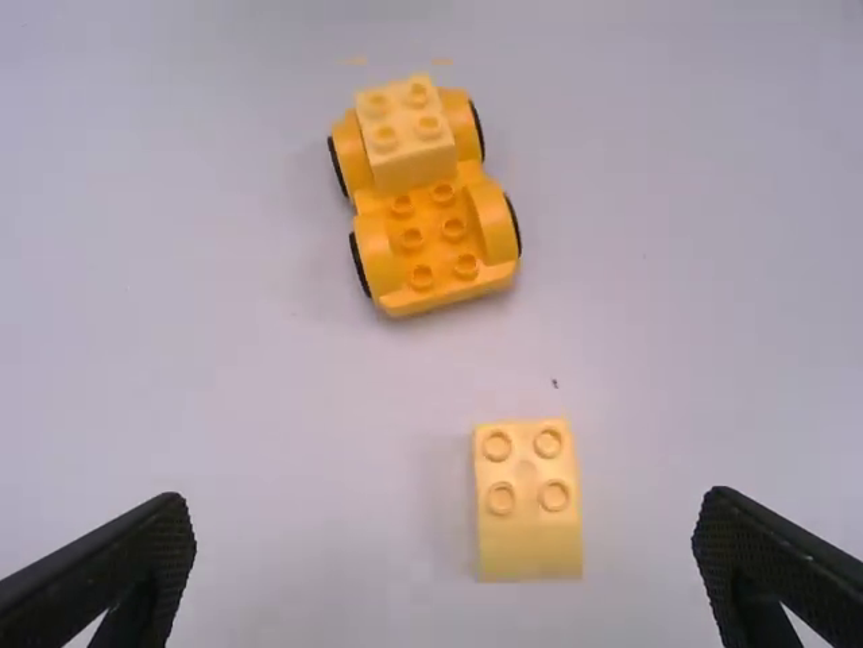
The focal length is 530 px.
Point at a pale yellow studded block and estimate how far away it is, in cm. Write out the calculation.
Position in the image: (529, 496)
Opposite edges: (524, 421), (531, 578)
Apparent span = √((531 - 524)² + (578 - 421)²) = 157 px
Actual span ≈ 4.7 cm
Depth = focal length · actual span / apparent span = 530 · 4.7 / 157 = 15.9 cm
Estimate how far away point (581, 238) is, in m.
0.215
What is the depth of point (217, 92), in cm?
25.7
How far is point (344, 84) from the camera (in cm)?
25.3
